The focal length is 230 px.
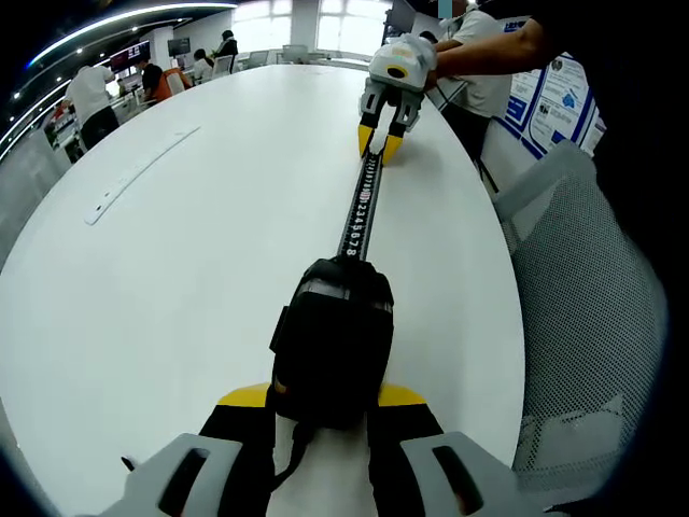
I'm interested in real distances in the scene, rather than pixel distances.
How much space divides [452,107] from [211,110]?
40.52 inches

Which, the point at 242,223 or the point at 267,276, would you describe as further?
the point at 242,223

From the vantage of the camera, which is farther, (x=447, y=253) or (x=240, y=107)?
(x=240, y=107)

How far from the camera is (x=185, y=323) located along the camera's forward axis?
6.22 inches

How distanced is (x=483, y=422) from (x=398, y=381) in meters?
0.093

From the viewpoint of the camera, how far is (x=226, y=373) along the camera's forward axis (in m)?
0.143

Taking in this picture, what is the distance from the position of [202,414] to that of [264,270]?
129mm

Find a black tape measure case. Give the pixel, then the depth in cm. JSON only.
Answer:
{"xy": [332, 343], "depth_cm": 8.4}

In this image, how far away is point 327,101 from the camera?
0.484 meters

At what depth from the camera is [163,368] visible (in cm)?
13.5

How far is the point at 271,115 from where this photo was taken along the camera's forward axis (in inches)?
15.73

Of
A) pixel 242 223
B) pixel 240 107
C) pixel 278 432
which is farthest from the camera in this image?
pixel 240 107

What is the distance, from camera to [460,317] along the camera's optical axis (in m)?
0.182

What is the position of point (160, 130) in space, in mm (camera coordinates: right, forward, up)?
(-461, 390, 388)

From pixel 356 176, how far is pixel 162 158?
0.363m

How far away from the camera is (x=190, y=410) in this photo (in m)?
0.123

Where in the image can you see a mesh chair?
(587, 312)

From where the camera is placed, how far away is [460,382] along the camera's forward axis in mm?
150

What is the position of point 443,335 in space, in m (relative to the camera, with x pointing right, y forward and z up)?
(0.093, 0.172, -0.051)
